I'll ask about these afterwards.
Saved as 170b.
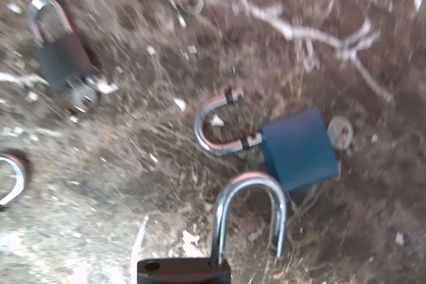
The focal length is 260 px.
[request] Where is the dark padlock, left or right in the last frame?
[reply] Left
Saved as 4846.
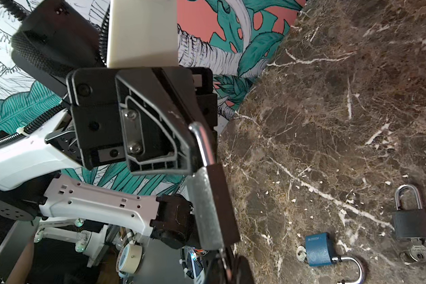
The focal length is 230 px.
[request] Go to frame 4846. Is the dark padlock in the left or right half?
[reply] Right
